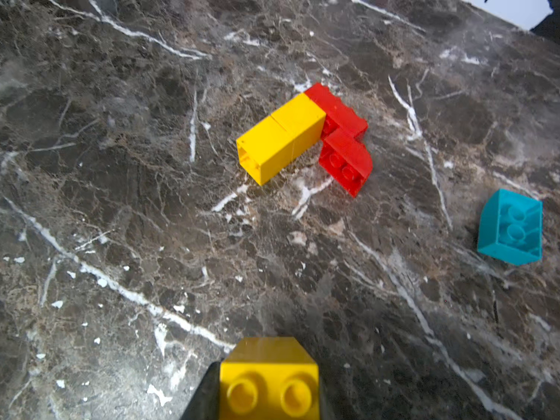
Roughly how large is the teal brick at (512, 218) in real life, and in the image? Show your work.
Real span ≈ 5.3 cm
Edge pixels: (508, 263), (515, 193)
Apparent span = sqrt((515 - 508)^2 + (263 - 193)^2) = 70 px
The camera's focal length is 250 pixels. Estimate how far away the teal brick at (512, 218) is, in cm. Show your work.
Depth = focal length * real span / apparent span = 250 * 5.3 / 70 = 18.9 cm
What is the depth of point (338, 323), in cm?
19.3
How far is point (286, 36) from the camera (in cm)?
30.0
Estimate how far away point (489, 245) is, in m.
0.20
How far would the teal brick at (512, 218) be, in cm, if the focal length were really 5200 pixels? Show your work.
Depth = focal length * real span / apparent span = 5200 * 5.3 / 70 = 393.7 cm
